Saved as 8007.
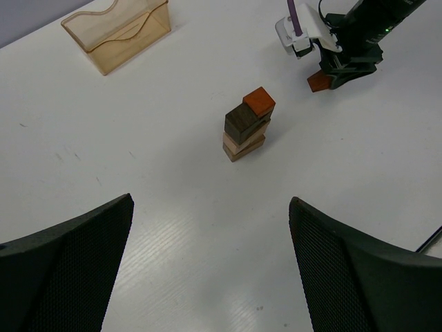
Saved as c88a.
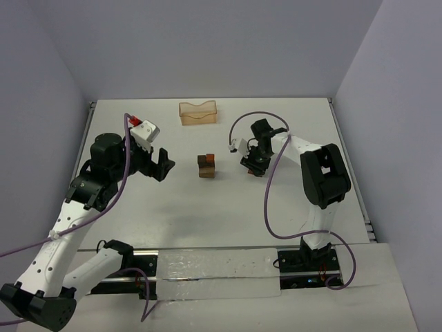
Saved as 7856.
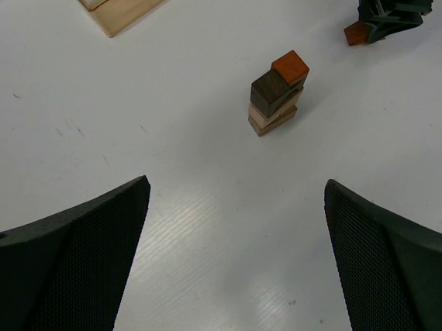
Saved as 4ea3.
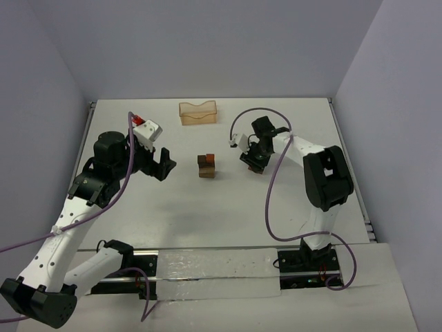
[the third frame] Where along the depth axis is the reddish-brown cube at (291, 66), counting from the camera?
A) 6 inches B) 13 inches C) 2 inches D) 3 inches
B) 13 inches
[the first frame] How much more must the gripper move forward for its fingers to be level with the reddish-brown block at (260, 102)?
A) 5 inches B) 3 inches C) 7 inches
C) 7 inches
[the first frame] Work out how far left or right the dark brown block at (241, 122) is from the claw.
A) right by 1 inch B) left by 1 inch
A) right by 1 inch
